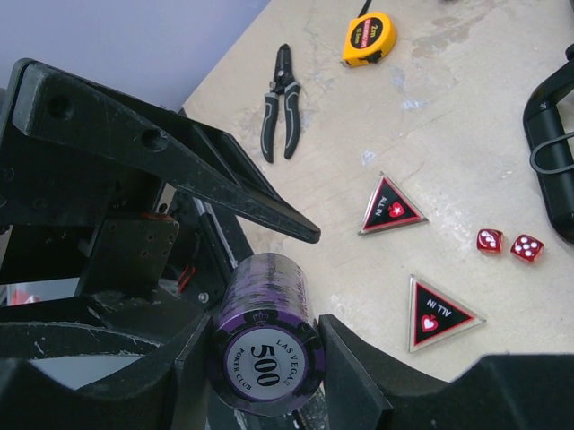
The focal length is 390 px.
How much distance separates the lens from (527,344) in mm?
305

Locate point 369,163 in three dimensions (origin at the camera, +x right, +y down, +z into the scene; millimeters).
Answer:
(89, -56, 429)

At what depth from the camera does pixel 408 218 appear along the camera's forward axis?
1.249ft

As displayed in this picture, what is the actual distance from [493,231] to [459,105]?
0.136 meters

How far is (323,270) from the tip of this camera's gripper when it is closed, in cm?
28.6

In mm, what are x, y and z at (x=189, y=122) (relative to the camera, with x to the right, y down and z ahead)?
(-47, -44, 184)

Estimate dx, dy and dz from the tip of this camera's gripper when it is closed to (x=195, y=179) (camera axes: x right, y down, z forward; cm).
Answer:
(-2.9, -5.2, 0.8)

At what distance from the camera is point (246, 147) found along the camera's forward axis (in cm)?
55.0

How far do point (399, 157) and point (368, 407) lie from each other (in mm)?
369

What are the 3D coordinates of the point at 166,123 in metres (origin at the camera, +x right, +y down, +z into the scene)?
(-0.054, -0.041, 0.172)

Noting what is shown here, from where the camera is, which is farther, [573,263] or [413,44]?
[413,44]

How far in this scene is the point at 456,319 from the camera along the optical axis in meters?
0.333

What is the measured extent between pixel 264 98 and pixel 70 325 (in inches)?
17.86

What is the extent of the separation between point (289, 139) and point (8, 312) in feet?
1.265

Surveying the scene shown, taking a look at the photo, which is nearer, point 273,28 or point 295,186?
point 295,186

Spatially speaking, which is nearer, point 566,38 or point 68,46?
point 566,38

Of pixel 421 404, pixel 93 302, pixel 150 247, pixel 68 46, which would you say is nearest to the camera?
pixel 421 404

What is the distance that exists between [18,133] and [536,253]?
0.339 m

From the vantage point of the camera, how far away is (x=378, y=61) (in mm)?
457

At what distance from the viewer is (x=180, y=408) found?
7.7cm

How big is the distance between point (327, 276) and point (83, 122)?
12.85 inches

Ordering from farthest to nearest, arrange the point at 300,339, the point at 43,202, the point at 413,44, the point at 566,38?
the point at 413,44 > the point at 566,38 > the point at 43,202 > the point at 300,339

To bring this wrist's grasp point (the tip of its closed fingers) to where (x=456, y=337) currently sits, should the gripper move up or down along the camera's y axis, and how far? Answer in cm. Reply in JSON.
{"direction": "down", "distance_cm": 6.7}

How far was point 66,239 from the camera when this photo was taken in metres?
0.179

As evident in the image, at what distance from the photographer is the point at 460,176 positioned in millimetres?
369

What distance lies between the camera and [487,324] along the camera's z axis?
0.324 meters

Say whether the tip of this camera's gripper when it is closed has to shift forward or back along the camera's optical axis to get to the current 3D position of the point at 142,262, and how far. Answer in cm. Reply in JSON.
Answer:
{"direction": "forward", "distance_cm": 5.8}
